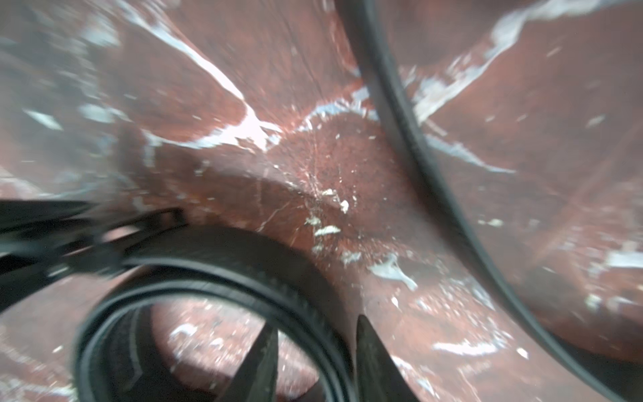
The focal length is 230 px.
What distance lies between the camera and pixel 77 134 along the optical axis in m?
0.107

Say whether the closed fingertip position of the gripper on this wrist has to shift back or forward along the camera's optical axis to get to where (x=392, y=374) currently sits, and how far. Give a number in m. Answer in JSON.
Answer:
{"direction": "back", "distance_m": 0.031}

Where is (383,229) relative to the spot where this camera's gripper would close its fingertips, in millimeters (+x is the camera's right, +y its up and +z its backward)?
(32, 36, -14)

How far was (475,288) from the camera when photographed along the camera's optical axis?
114mm

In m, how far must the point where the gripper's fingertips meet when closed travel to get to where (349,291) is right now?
0.030

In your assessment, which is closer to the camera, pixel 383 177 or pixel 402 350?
pixel 383 177

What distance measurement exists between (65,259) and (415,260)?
0.139 meters

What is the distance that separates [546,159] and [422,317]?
89 mm

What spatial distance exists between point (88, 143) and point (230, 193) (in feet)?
0.234

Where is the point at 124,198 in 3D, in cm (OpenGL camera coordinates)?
(-9.7, 0.0, -11.4)

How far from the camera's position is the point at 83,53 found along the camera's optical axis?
98 millimetres

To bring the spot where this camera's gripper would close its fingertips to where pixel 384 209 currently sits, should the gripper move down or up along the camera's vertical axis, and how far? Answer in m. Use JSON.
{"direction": "up", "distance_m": 0.045}

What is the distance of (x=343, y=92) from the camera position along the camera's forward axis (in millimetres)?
95

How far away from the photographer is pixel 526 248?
0.106 metres

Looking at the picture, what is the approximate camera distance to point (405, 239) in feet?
0.360

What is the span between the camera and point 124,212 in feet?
0.382

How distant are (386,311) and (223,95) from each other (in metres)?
0.128

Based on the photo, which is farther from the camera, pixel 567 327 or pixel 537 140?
pixel 567 327

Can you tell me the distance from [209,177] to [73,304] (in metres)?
0.120

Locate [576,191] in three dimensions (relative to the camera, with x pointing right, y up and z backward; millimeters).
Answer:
(114, 3, -98)

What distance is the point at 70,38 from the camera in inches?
3.80

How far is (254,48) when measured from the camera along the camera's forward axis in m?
0.093

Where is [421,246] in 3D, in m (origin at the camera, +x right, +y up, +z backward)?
(0.051, -0.022, -0.110)

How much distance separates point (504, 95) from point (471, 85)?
0.046 feet

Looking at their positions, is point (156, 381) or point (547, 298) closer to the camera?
point (547, 298)
